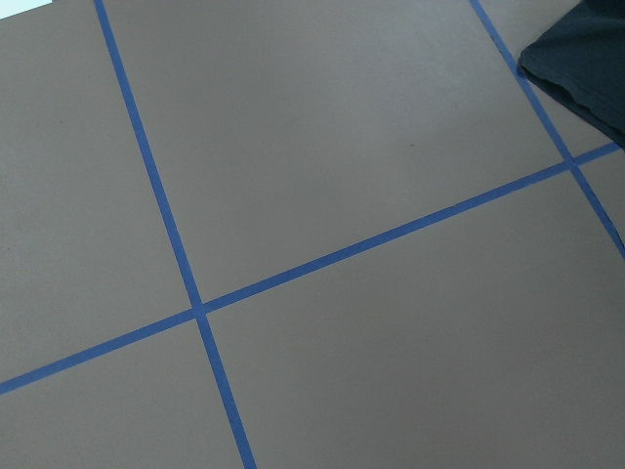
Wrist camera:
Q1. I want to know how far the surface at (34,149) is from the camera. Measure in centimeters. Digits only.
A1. 47.1

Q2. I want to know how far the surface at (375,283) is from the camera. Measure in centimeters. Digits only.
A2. 43.4

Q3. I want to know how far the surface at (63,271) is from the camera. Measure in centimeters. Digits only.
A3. 43.7

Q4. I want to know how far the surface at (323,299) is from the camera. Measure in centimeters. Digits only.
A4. 43.0

